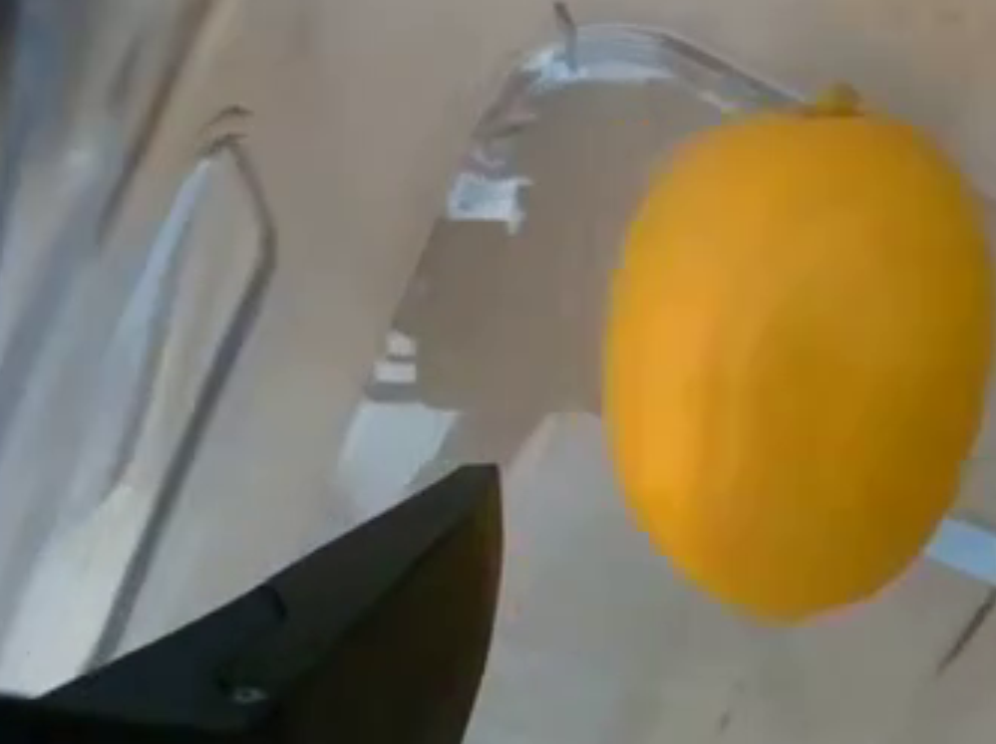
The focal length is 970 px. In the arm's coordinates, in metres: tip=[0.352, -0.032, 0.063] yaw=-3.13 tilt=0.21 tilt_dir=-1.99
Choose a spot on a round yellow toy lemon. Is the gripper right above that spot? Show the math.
Round yellow toy lemon: at (806, 360)
Where the gripper would land: (686, 441)
Offset right in the image ≈ 0.017 m
Offset up in the image ≈ 0.012 m
Image right, in the arm's axes = (cos(yaw), sin(yaw)) = (cos(-3.13), sin(-3.13)) = (-1.000, -0.012)
Image up, in the arm's axes = (-sin(yaw), cos(yaw)) = (0.012, -1.000)
Move = offset right × image right + offset up × image up = 0.017 × (-1.000, -0.012) + 0.012 × (0.012, -1.000) = (-0.017, -0.012) m
New position = tip + move = (0.352, -0.032) + (-0.017, -0.012) = (0.335, -0.044) m
Length of the move = √((-0.017)² + (-0.012)²) = 0.021 m
Lined up (within 0.02 m)? 0.021 ≥ 0.02, so no
